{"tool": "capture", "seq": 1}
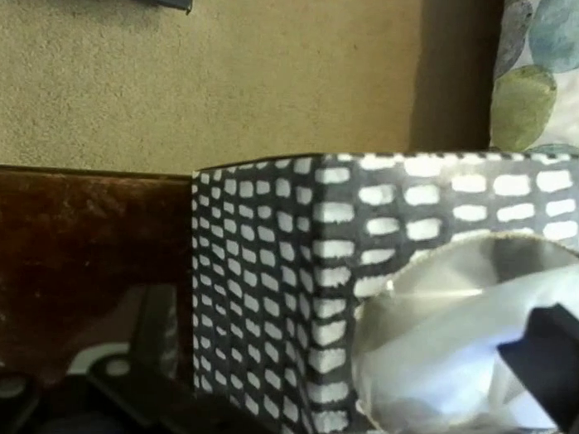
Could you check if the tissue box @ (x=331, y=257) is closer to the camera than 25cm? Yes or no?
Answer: yes
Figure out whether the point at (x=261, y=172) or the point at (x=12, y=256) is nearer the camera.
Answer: The point at (x=261, y=172) is nearer the lens.
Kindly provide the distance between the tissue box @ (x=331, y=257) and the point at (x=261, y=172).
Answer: Roughly 4.9cm in a straight line.
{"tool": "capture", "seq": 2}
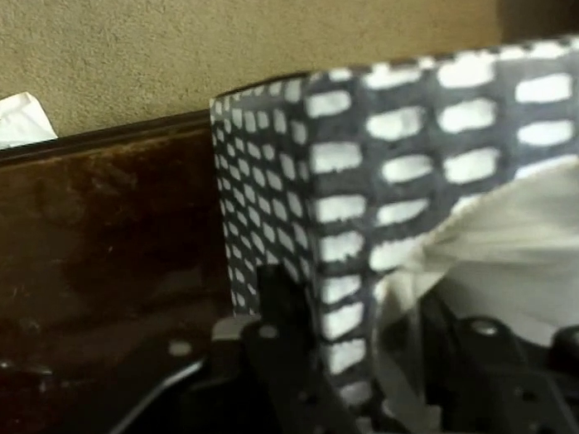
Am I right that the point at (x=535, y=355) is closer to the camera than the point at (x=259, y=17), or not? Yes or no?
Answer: yes
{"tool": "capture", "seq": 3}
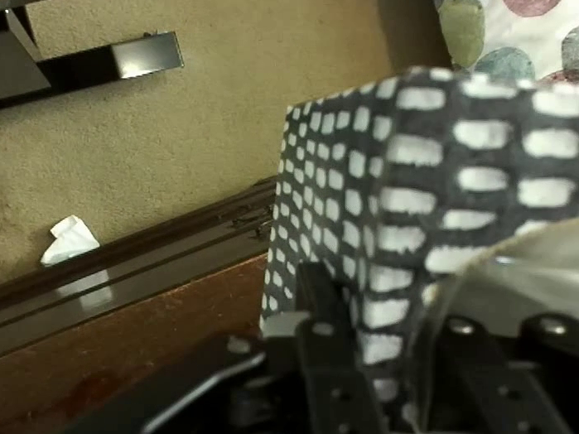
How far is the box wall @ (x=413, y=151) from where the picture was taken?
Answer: Its depth is about 11.7cm.
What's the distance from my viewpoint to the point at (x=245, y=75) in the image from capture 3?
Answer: The camera is 137.0cm from the point at (x=245, y=75) in the image from capture 3.
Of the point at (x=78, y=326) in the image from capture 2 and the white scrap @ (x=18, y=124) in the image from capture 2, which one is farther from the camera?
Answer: The white scrap @ (x=18, y=124) in the image from capture 2, by depth.
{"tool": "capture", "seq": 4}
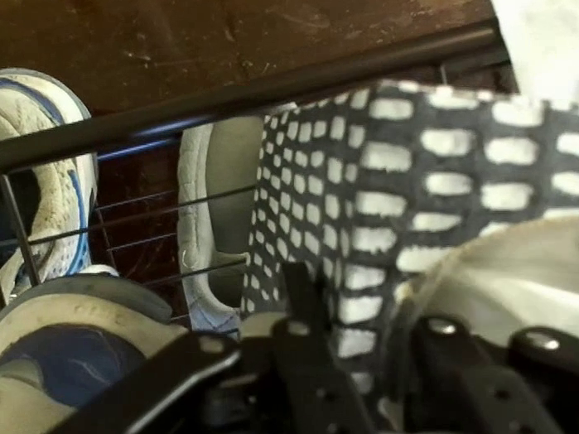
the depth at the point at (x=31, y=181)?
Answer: It's about 33.3cm away.
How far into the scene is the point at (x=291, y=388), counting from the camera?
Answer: About 9.9cm.
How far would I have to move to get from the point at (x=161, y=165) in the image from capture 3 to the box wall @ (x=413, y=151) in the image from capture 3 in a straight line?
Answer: 126.5cm or so.
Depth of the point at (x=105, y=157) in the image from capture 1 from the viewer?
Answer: It's about 100.7cm away.
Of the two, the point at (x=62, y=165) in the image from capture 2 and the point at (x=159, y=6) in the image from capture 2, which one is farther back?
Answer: The point at (x=159, y=6) in the image from capture 2 is more distant.
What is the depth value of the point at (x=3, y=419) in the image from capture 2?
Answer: Somewhere near 23.1cm.
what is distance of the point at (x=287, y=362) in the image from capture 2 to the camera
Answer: About 10.8cm.
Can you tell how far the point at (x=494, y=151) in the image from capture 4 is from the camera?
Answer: The point at (x=494, y=151) in the image from capture 4 sits about 12.8cm away.
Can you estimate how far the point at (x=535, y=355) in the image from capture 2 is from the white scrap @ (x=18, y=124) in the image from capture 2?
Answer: It comes to 94.7cm.
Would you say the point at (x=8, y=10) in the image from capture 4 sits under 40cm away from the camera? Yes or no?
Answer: no
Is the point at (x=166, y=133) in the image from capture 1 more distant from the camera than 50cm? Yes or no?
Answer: yes
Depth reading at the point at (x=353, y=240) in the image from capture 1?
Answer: It's 16.5cm away.
